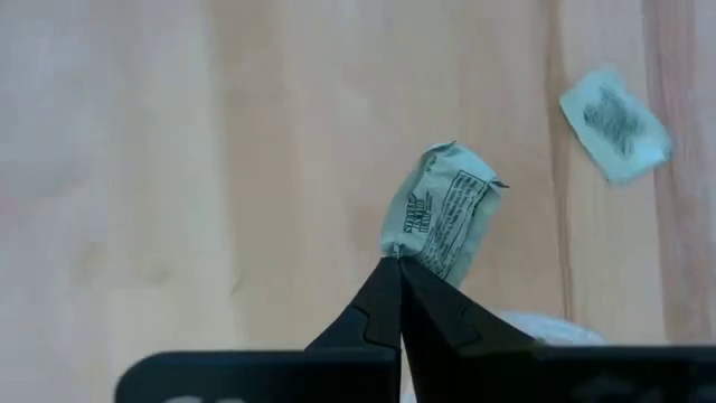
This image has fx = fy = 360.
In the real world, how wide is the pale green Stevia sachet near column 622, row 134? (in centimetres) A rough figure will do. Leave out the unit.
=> 3
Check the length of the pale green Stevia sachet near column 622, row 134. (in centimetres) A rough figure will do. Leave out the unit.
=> 6
